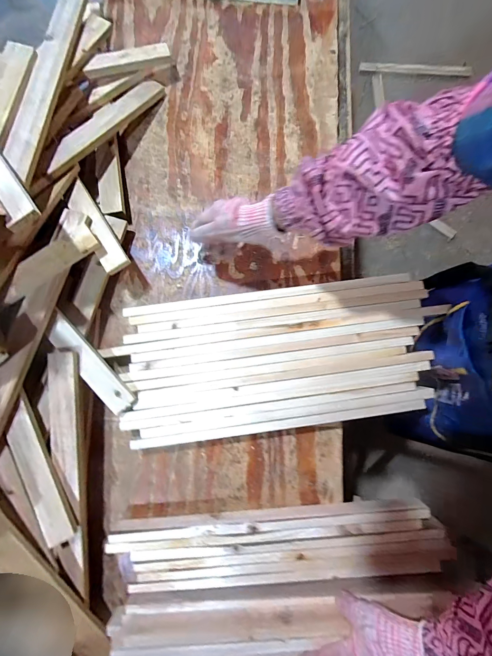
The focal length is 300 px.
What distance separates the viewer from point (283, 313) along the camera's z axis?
20.00 inches

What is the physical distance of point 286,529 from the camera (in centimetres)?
46.9

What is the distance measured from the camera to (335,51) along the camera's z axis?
0.606 m

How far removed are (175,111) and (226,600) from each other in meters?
0.881

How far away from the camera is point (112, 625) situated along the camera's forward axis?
18.37 inches

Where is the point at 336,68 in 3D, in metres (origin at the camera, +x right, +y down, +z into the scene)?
(0.181, -0.521, 0.595)

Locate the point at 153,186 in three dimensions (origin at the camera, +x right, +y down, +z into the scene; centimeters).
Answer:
(-18.1, -27.8, 58.2)

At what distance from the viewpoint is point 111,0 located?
2.112 feet

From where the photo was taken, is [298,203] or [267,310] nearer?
[298,203]

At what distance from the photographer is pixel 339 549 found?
1.500 feet

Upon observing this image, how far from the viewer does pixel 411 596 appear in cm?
45.5

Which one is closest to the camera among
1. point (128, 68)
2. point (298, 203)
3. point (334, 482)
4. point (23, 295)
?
point (298, 203)

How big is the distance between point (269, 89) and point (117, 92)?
0.996 ft

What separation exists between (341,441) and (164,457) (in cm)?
31.3

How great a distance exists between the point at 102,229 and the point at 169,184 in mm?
167

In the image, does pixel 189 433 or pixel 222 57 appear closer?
pixel 189 433

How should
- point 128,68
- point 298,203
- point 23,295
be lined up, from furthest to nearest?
point 128,68, point 23,295, point 298,203

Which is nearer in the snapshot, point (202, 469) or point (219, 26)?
point (202, 469)

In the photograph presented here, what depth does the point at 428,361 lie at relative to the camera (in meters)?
0.491

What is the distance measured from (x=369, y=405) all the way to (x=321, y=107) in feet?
1.892

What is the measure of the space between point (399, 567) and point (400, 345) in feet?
1.117

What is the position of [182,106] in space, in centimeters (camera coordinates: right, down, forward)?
(-12.8, -44.7, 59.9)

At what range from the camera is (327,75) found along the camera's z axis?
1.944ft
